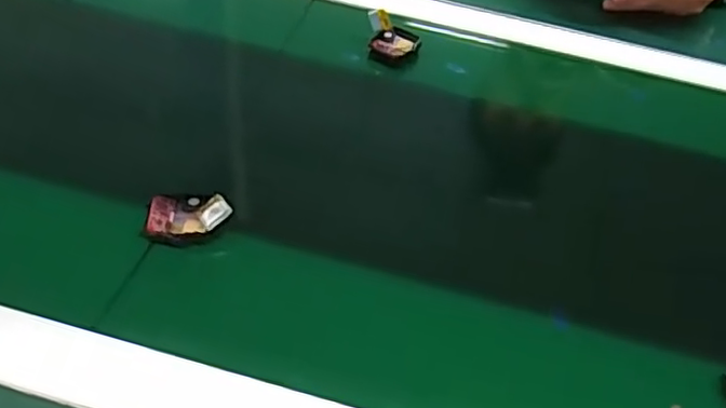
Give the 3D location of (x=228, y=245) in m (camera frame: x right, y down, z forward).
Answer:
(-0.086, 0.027, 0.436)

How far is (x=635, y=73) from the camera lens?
649mm

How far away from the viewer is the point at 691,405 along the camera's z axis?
38.2 centimetres

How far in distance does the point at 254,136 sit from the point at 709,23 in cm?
57.7

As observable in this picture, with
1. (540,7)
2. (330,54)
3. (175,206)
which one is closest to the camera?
(175,206)

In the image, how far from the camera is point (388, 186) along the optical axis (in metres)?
0.958

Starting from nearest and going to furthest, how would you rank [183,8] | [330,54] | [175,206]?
[175,206]
[330,54]
[183,8]

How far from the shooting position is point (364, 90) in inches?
36.80

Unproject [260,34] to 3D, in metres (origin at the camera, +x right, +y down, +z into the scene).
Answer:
(-0.105, -0.174, 0.687)

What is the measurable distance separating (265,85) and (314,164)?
0.425 feet

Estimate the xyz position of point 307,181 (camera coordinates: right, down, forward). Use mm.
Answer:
(-79, -32, 955)

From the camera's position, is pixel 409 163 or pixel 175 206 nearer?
pixel 175 206

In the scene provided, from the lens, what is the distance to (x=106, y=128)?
778 mm

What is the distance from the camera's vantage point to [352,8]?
63.0cm

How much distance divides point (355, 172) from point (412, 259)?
149mm

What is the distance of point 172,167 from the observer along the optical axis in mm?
822

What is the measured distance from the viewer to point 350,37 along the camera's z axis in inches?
23.83

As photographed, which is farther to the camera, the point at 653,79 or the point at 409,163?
the point at 409,163

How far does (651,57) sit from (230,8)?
1.380ft

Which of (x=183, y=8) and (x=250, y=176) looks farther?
(x=250, y=176)

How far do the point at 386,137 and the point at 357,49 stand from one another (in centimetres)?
35.3

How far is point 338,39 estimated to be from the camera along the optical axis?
60.4 cm

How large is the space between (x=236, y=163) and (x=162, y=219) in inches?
17.08
